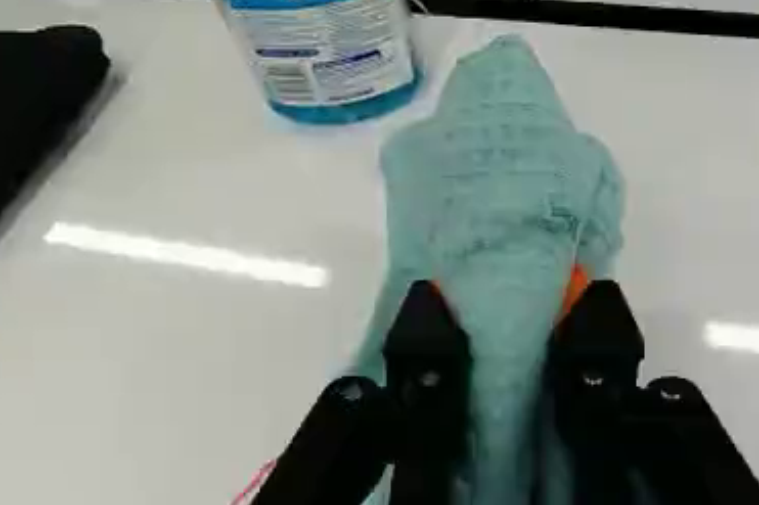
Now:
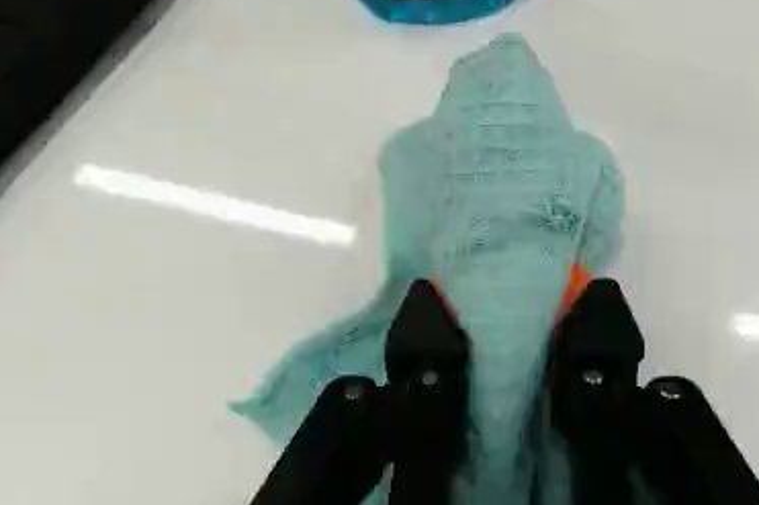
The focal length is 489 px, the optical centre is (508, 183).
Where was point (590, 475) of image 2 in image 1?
on the gripper
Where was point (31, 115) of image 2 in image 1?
out of view
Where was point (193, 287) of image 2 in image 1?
[110, 400]
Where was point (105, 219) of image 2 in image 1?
[31, 339]
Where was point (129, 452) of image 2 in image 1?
out of view
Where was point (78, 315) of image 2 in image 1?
[7, 434]
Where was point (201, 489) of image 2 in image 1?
out of view
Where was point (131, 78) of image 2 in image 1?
[57, 195]
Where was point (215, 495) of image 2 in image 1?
out of view
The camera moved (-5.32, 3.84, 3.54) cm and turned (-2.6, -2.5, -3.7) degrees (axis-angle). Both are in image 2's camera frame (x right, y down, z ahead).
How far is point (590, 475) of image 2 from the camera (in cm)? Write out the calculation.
Same point in image 1: it moves with the camera, so can't triangulate
Estimated depth ≈ 10.2 cm
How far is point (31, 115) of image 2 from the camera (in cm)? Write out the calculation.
Same point in image 1: out of view, so can't triangulate
Estimated depth ≈ 26.0 cm
